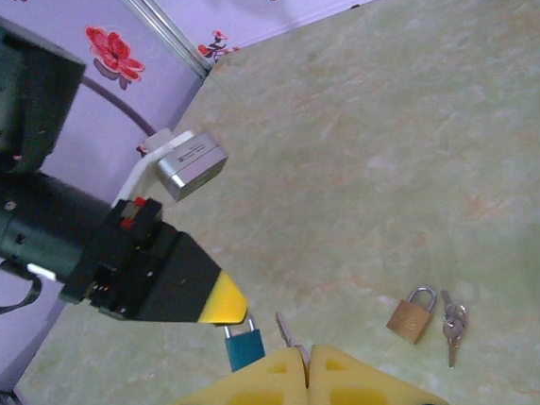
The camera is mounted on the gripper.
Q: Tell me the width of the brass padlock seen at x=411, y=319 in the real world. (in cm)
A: Roughly 2.5 centimetres.
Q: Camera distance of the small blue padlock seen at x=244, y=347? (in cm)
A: Roughly 24.7 centimetres.
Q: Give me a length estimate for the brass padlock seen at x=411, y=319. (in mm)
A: Roughly 44 millimetres.
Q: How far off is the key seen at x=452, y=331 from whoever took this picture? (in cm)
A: Roughly 25.3 centimetres.
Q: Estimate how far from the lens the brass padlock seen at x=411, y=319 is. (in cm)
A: Roughly 26.5 centimetres.
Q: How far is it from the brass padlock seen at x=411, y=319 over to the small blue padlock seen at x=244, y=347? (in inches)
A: Roughly 4.7 inches.
